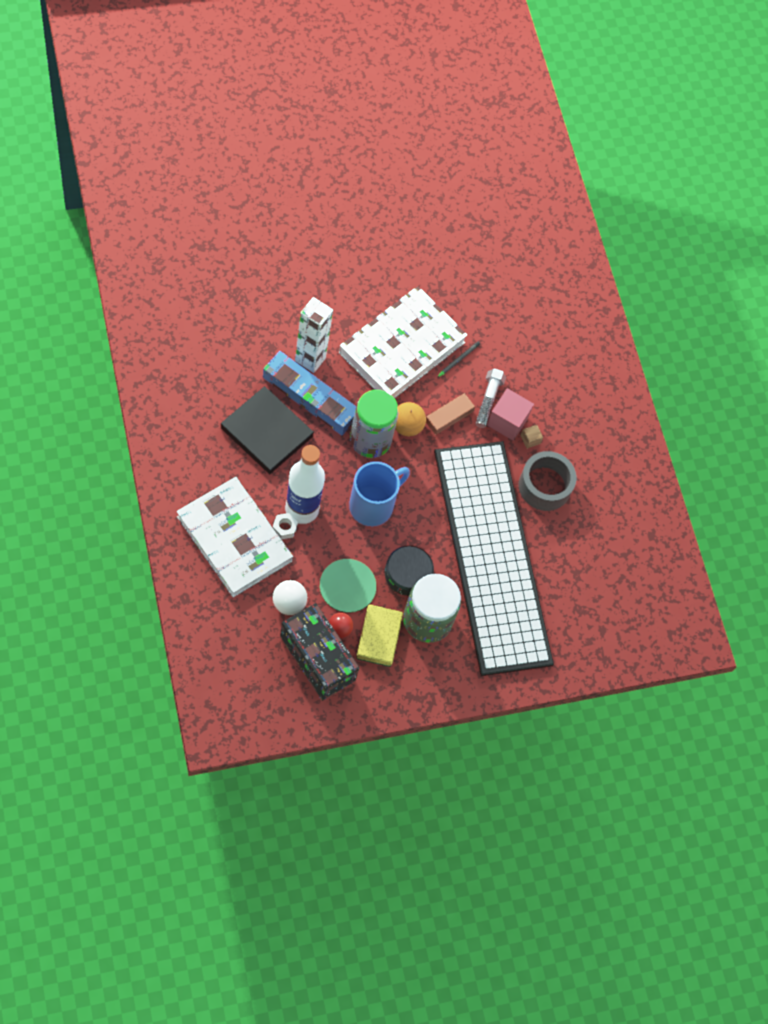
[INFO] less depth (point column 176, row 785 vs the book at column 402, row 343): the book at column 402, row 343
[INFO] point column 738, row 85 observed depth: 4.5 metres
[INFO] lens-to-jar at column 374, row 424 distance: 2.9 metres
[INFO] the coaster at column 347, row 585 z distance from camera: 2.9 metres
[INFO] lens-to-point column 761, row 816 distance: 3.7 metres
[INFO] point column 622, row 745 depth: 3.7 metres
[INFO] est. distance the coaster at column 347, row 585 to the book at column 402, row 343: 0.5 metres
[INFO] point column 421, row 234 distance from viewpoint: 3.3 metres
